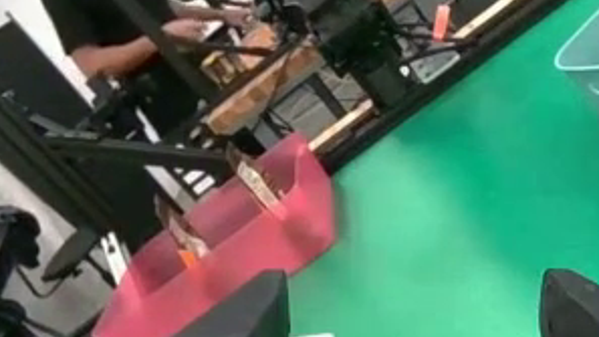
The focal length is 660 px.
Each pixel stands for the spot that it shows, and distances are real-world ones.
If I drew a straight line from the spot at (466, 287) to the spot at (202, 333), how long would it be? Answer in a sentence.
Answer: The Euclidean distance from the spot at (466, 287) to the spot at (202, 333) measures 354 mm.
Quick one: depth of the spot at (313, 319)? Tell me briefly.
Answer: The camera depth at the spot at (313, 319) is 519 mm.
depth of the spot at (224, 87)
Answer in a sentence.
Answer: The distance from the camera to the spot at (224, 87) is 2067 mm.
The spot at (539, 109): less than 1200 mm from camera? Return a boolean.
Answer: True
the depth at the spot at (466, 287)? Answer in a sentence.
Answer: The z-distance from the camera to the spot at (466, 287) is 409 mm.
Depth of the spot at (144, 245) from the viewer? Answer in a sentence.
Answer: From where the picture was taken, the spot at (144, 245) is about 813 mm away.
